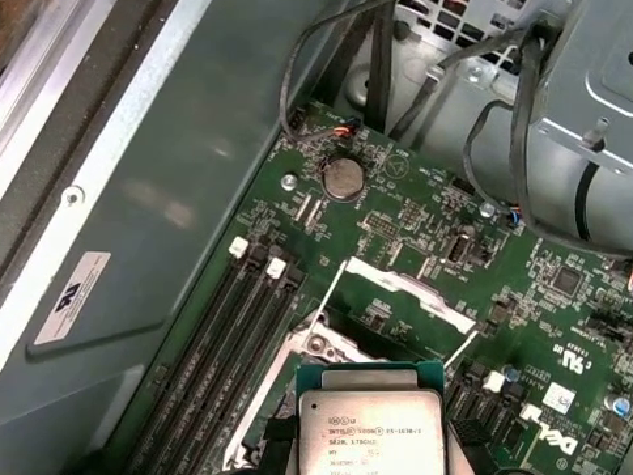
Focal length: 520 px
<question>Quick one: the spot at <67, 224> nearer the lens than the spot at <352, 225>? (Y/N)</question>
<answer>Y.</answer>
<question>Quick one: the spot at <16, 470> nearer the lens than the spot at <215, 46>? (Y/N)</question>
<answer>N.</answer>
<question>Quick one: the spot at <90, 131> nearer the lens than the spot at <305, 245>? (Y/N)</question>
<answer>Y.</answer>
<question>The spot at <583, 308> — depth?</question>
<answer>Roughly 25.1 centimeters.</answer>
